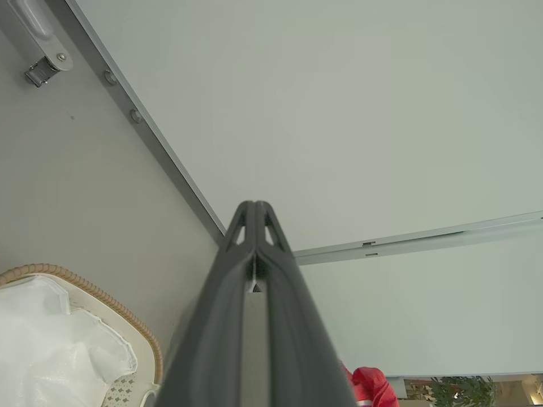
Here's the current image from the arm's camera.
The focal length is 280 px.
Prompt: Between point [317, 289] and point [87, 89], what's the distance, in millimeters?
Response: 926 millimeters.

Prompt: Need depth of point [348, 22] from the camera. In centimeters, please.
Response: 47.2 centimeters.

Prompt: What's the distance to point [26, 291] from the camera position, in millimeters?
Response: 299 millimeters.

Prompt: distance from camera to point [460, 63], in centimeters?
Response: 49.5 centimeters.

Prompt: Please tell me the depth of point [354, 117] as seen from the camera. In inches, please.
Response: 23.0 inches.

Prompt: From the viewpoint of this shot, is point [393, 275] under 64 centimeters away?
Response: No.

